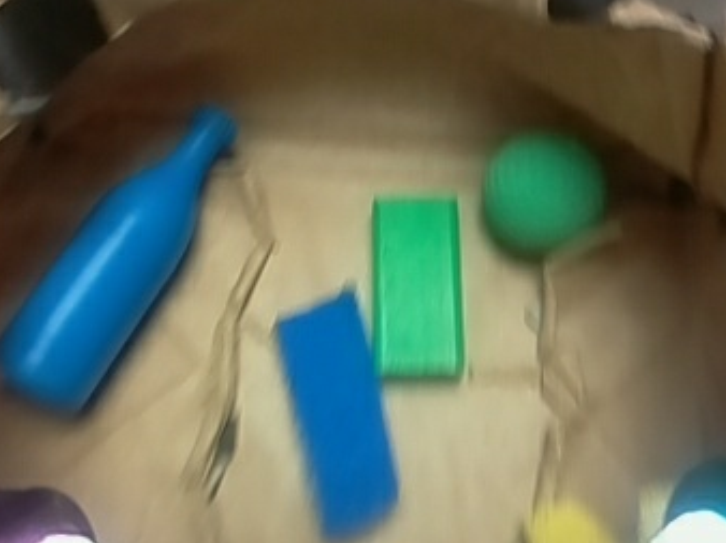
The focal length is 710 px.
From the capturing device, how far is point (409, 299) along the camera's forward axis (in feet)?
0.79

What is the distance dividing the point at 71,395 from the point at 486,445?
5.33 inches

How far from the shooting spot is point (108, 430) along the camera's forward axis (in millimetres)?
238

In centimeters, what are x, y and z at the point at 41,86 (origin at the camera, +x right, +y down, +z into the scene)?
(-9.1, -5.2, 19.7)

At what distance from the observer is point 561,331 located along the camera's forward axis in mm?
241

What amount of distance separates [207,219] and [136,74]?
61mm

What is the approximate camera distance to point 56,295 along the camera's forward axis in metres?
0.23

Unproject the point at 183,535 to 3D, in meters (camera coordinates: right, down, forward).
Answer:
(-0.058, 0.085, 0.225)

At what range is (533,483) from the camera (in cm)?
22.5

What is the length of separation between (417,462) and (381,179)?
0.345 feet

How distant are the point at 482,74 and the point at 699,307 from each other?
4.19 inches

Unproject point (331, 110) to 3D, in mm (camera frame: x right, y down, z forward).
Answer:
(-12, -61, 269)

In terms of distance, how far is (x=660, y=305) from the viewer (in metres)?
0.23

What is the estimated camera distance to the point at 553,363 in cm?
23.7

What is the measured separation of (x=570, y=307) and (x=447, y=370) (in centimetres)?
4.8

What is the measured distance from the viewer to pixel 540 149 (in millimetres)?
238

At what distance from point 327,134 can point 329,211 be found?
3.1 centimetres

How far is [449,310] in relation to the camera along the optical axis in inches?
9.43
